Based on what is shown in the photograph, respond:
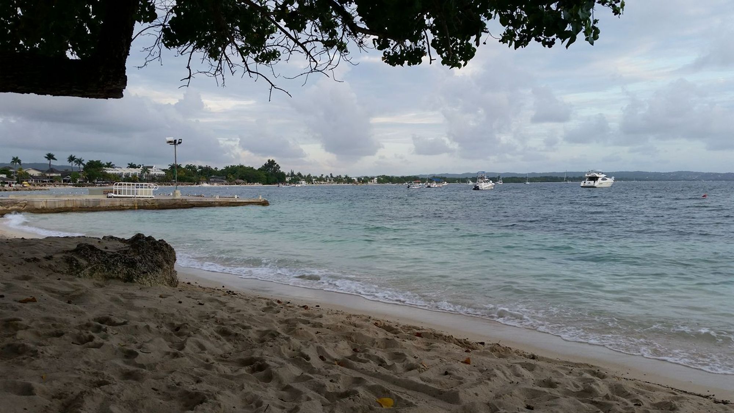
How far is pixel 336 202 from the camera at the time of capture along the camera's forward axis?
53188 millimetres

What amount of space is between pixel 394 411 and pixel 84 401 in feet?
5.81

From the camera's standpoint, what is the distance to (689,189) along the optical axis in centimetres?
7400

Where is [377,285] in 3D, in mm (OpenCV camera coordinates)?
(211, 1599, 9086)

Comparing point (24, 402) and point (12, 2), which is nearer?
point (24, 402)

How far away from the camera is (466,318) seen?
266 inches

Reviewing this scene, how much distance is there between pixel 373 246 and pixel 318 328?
33.2 feet

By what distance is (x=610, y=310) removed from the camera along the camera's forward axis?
7082 mm

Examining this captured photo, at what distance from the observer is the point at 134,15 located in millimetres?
3756

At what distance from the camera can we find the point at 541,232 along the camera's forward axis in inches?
757

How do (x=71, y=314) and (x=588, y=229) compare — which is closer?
(x=71, y=314)

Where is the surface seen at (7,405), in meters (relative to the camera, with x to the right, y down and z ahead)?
(-1.84, 1.02, 2.31)

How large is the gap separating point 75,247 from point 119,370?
5.10 m

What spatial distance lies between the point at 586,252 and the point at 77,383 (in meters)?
13.6

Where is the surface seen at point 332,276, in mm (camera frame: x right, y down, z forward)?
(-766, 1565, 10055)

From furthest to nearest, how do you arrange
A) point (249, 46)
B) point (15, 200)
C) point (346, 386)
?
point (15, 200) > point (249, 46) > point (346, 386)

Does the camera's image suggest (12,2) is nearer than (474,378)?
No

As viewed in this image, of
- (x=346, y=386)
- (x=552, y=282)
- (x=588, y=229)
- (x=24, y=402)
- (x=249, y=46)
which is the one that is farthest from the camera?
(x=588, y=229)

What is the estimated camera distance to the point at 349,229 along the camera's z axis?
20.8 metres

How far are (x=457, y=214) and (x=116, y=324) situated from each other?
27.7m

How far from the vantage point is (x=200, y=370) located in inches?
126

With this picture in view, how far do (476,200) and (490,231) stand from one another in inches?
1275

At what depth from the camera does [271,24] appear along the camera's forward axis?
20.8ft
